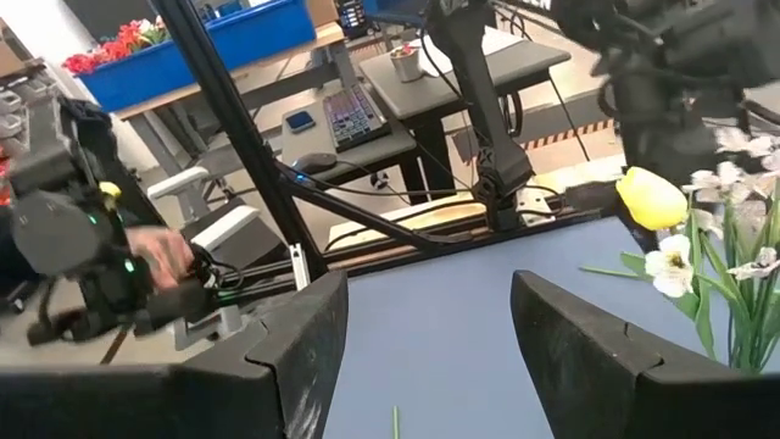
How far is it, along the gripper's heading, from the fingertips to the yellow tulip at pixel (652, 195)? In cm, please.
15.1 centimetres

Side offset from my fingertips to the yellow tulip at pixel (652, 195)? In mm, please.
158 millimetres to the right

